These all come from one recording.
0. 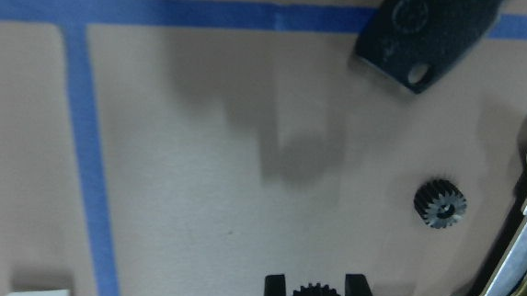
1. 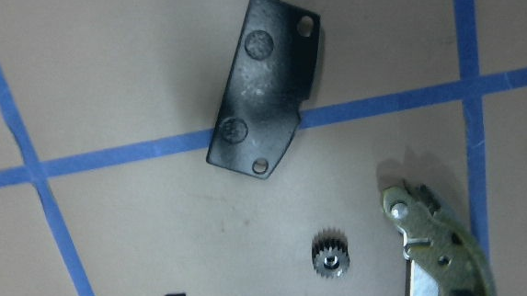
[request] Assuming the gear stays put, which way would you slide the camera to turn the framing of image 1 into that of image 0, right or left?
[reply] Left.
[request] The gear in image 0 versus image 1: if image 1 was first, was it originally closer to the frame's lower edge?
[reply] Yes.
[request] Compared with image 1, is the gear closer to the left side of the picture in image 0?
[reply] No.
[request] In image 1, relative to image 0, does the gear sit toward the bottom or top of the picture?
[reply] Bottom.
